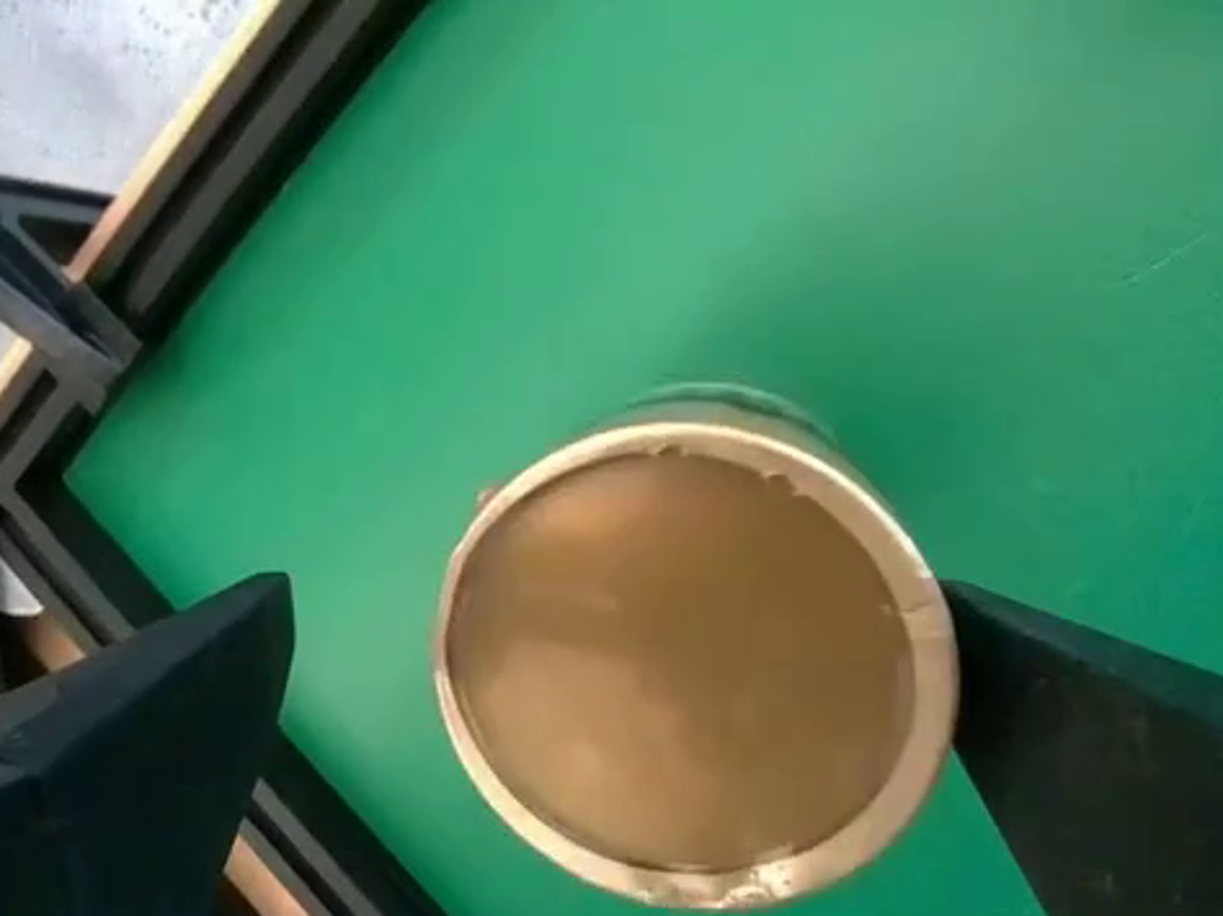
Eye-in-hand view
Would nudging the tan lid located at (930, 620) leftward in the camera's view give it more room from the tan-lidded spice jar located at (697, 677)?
no
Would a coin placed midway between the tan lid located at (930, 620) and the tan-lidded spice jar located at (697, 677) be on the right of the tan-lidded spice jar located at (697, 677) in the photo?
yes
